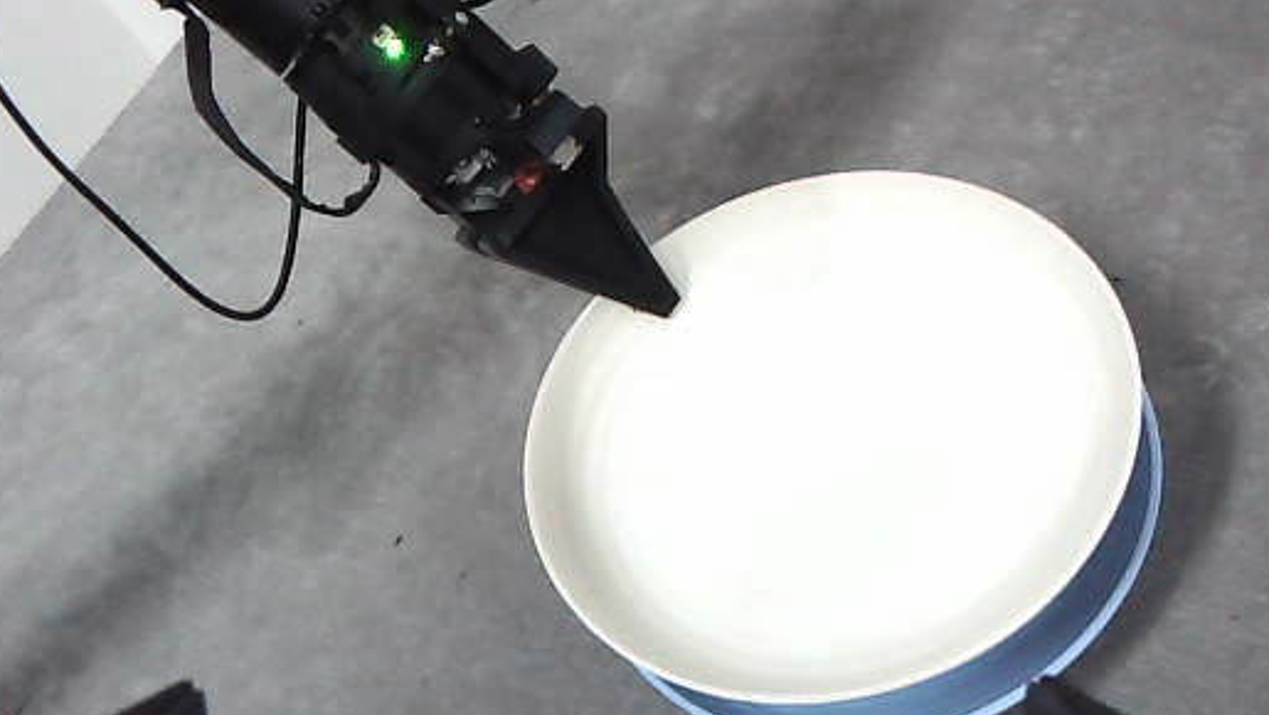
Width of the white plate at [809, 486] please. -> 20.3 cm
